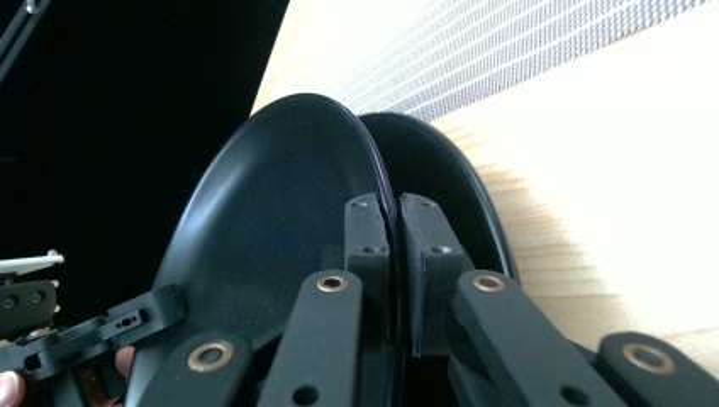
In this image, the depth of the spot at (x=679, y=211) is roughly 3.9 in.
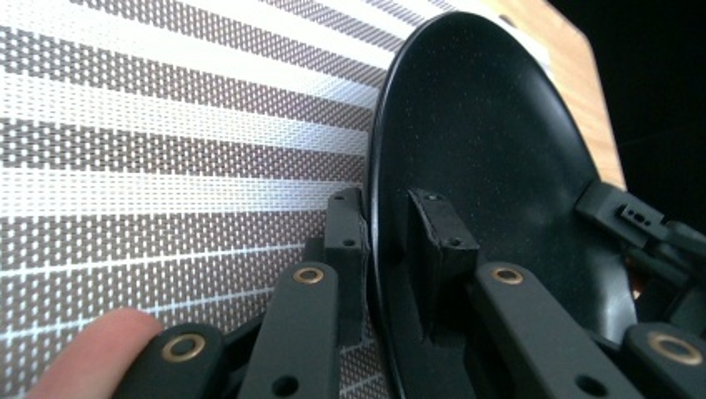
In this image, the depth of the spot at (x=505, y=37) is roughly 7.2 in.
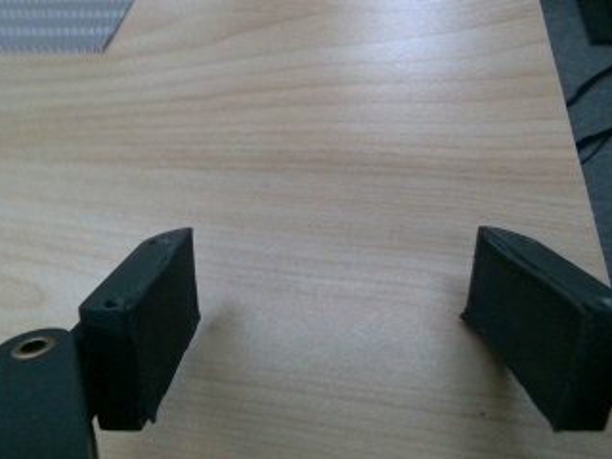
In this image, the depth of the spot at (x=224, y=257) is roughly 4.7 in.
